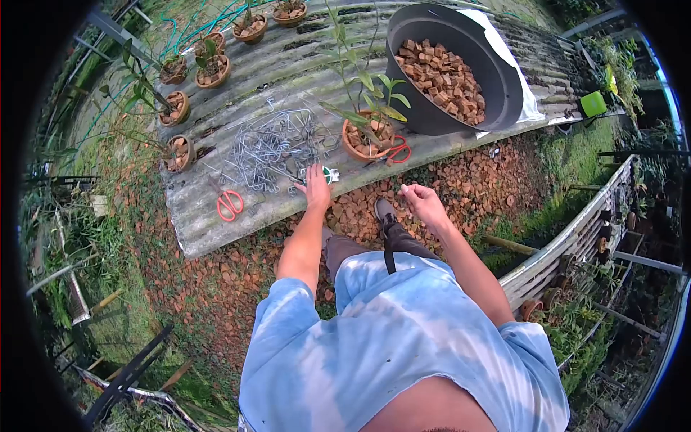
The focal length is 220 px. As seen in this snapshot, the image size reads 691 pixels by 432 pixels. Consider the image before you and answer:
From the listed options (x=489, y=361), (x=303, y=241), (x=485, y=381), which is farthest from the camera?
(x=303, y=241)

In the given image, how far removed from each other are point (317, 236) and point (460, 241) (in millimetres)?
319

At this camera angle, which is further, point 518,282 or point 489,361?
point 518,282

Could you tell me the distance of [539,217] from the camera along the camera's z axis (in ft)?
4.757

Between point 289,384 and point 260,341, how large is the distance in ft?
0.275

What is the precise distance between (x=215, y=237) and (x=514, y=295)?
1395mm

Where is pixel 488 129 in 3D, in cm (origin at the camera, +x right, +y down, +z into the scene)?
(38.3, -27.1, 53.3)

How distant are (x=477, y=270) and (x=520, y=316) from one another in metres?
0.879

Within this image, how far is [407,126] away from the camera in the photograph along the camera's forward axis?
76.0cm

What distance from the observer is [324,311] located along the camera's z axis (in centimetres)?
133.0

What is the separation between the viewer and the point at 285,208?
0.734 metres

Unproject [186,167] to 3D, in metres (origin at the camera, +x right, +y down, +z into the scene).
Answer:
(-0.646, -0.201, 0.631)

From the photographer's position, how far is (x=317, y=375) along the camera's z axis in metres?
0.193

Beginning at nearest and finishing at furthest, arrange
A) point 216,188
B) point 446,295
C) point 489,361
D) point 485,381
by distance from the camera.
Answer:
point 485,381, point 489,361, point 446,295, point 216,188

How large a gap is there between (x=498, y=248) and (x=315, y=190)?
1.526 meters

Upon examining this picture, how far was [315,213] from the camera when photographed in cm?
56.7

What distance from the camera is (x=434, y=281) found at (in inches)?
16.16

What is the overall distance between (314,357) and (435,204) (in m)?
0.405

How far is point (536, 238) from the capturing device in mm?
1465

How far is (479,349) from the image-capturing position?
0.206 meters

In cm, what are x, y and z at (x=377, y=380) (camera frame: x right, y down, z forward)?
(1.9, 15.6, 17.6)

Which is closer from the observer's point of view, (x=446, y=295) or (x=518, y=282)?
(x=446, y=295)

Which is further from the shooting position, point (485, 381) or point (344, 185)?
point (344, 185)
